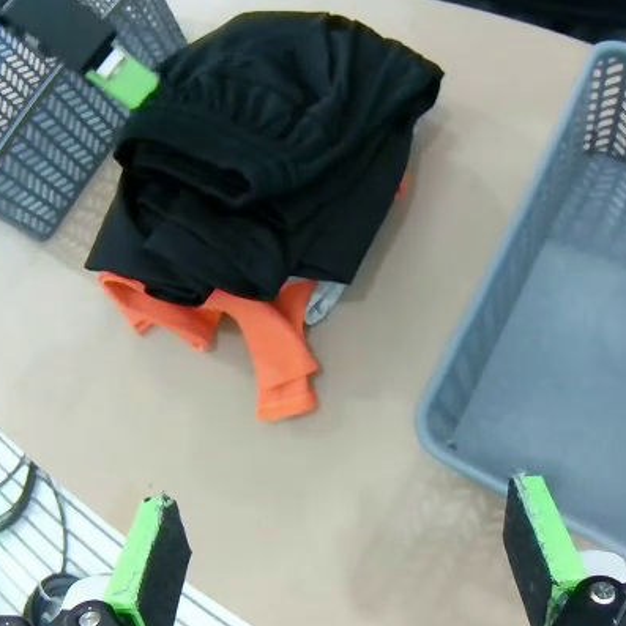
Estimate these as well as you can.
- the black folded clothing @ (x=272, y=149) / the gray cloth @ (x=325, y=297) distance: 12.9 cm
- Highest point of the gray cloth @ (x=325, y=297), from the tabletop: 1.5 cm
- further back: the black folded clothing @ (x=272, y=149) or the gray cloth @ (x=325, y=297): the gray cloth
